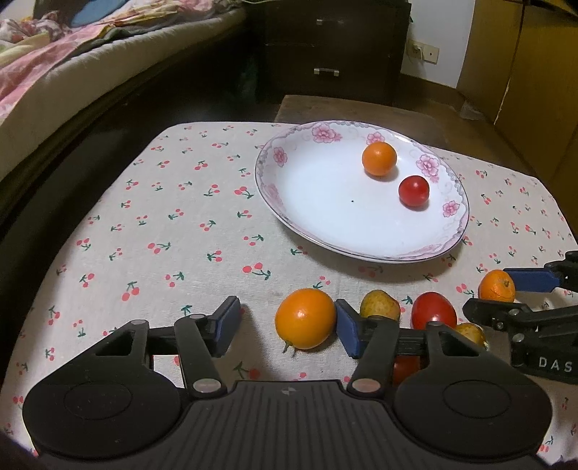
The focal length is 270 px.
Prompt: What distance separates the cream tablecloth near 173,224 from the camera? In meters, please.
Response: 0.210 m.

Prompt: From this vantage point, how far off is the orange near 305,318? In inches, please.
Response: 5.3 in.

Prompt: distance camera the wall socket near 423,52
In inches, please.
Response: 38.5 in.

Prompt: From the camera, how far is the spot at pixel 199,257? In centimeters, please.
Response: 19.0 cm.

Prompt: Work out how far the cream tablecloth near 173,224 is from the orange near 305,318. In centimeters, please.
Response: 13.9 cm.

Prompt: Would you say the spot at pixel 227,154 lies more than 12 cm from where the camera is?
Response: Yep.

